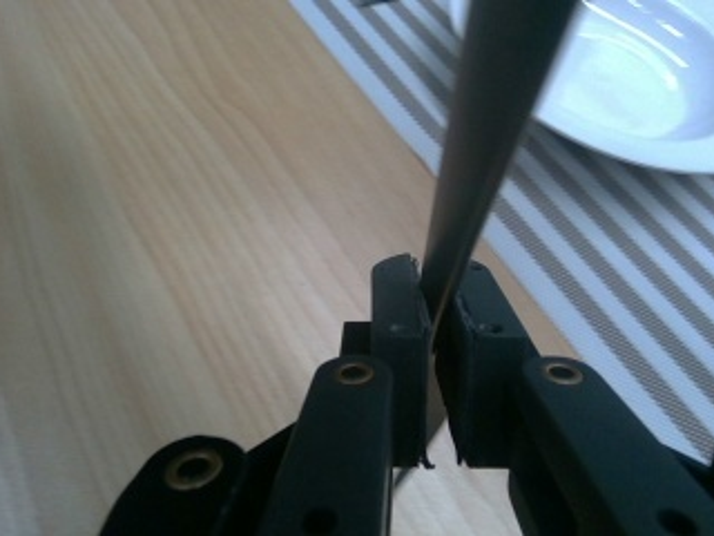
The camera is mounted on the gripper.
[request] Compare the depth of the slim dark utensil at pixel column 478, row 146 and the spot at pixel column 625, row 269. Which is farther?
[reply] spot at pixel column 625, row 269
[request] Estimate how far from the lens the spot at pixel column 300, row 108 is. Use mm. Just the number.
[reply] 270
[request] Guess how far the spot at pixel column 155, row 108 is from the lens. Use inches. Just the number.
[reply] 10.3
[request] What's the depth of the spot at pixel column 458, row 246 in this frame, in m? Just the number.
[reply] 0.077
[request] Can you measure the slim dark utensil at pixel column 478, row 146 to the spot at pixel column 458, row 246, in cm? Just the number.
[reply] 1.9
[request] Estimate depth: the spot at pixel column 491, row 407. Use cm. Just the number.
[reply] 7.7
